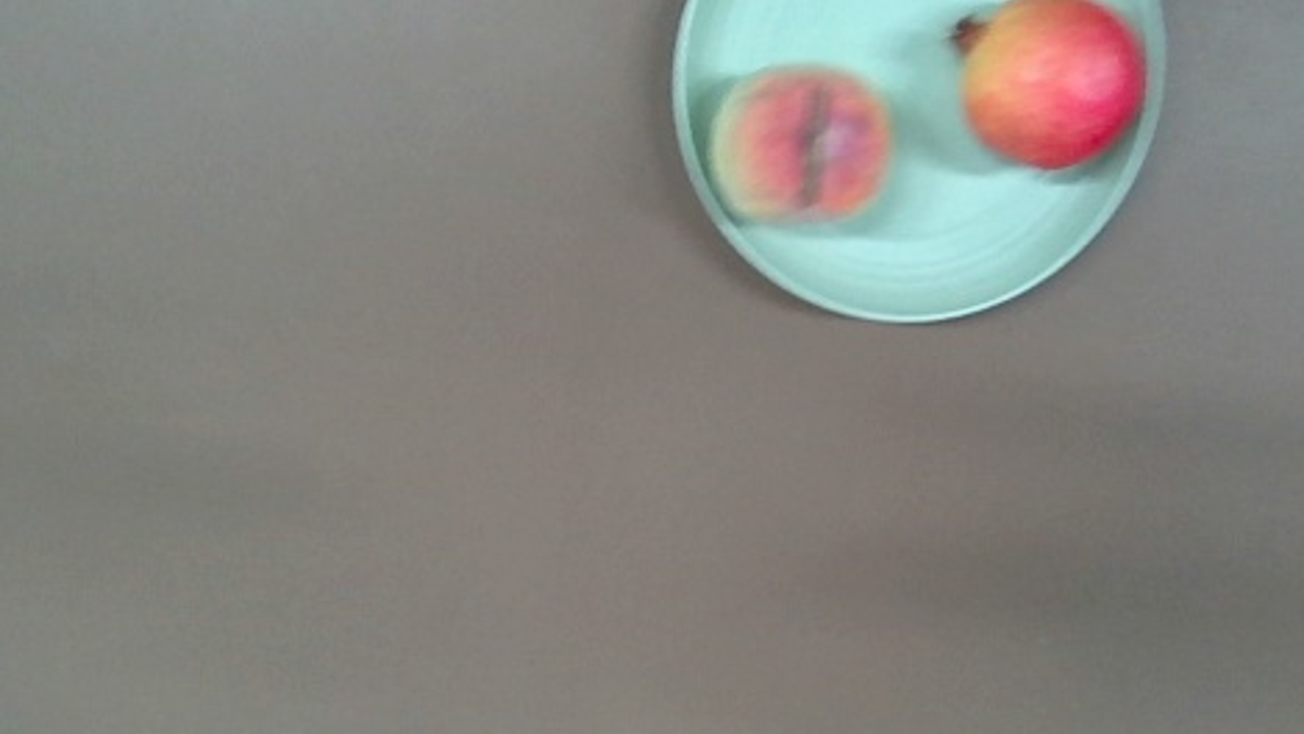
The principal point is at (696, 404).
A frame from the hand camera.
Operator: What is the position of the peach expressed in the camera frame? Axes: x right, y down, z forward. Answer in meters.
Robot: [0.043, -0.103, 0.434]
